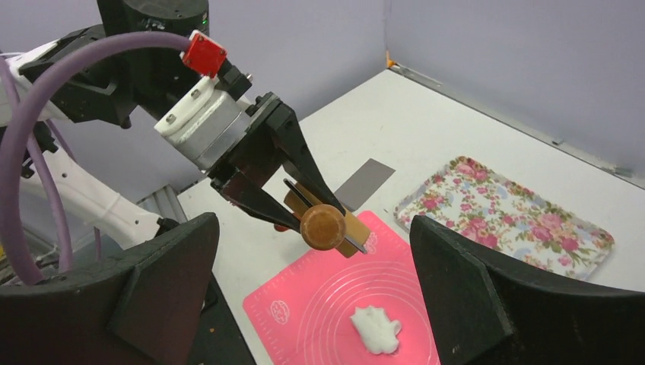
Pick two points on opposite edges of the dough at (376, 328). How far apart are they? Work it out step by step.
Actual size ~ 5.0 cm
Edge pixels: (361, 337), (390, 321)
Apparent size = sqrt((390 - 361)**2 + (337 - 321)**2) = 33 px
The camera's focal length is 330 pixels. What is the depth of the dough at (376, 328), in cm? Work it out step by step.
Distance from the camera = focal length * actual size / apparent size = 330 * 5.0 / 33 = 50.0 cm
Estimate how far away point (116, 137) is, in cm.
71.8
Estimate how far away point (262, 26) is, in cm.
76.4
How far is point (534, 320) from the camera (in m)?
0.064
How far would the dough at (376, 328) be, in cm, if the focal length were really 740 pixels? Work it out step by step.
Distance from the camera = focal length * actual size / apparent size = 740 * 5.0 / 33 = 112.1 cm
